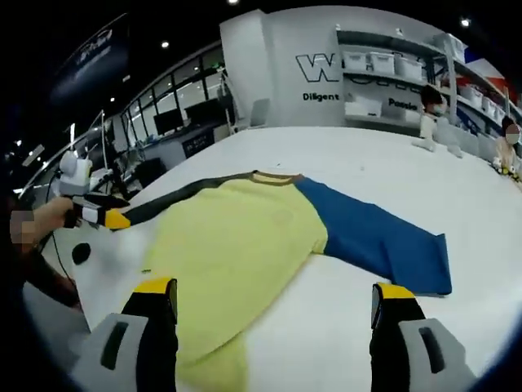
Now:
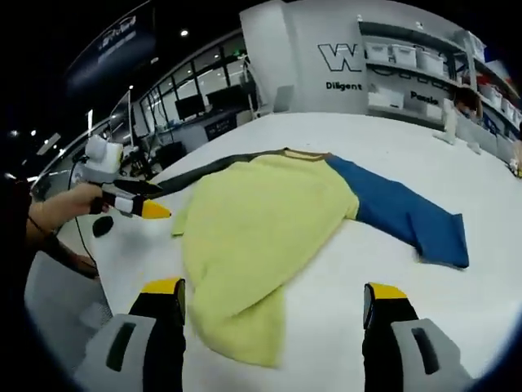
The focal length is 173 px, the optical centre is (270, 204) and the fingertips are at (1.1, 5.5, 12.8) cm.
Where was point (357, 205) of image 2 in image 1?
[326, 237]
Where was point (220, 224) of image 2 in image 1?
[185, 261]
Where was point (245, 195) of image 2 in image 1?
[211, 227]
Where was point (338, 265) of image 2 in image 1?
[303, 306]
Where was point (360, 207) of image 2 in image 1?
[329, 239]
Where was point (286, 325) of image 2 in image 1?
[250, 369]
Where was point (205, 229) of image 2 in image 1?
[171, 265]
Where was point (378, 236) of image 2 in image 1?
[349, 270]
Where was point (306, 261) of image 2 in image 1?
[269, 304]
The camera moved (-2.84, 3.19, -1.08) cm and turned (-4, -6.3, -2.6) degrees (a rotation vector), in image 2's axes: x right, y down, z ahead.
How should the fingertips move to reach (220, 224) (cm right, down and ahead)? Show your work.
Same point in image 1: (185, 261)
Lens distortion: too large to triangulate
Depth ≈ 25.7 cm
Right of the camera ≈ -7.7 cm
Down from the camera ≈ 3.1 cm
Offset = (right, down, depth) - fingertips = (-7.7, 3.1, 25.7) - (1.1, 5.5, 12.8) = (-8.8, -2.4, 12.9) cm
Between the fingers? no
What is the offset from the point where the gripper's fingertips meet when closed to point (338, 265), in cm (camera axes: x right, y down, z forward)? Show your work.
Same point in image 1: (303, 306)
Lens distortion: too large to triangulate
Depth ≈ 17.4 cm
Right of the camera ≈ 7.6 cm
Down from the camera ≈ 6.7 cm
Offset = (right, down, depth) - fingertips = (7.6, 6.7, 17.4) - (1.1, 5.5, 12.8) = (6.5, 1.2, 4.6) cm
Between the fingers? no
